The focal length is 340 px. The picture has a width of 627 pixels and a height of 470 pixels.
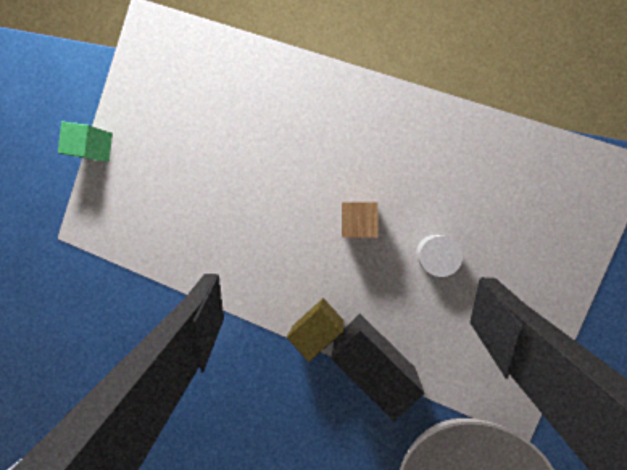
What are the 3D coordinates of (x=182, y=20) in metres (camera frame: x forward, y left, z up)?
(0.423, 0.170, 0.281)

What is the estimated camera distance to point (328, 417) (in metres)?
0.439

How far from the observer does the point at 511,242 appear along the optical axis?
393 millimetres

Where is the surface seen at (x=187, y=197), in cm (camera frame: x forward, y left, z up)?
(43.9, 16.5, 5.1)

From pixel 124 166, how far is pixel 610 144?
585 millimetres

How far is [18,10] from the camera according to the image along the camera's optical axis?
54.11 inches

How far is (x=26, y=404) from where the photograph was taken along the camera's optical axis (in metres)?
0.496

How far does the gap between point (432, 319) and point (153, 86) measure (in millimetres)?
463

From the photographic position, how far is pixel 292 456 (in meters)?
0.449

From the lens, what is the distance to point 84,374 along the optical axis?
48.0 centimetres

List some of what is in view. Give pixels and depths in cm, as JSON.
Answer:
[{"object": "cube", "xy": [360, 219], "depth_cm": 37.4}, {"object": "cap", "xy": [439, 255], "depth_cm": 38.2}, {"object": "block", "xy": [316, 330], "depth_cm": 38.5}]

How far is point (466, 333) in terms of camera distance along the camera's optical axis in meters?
0.408

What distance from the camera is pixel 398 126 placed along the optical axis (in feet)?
1.309
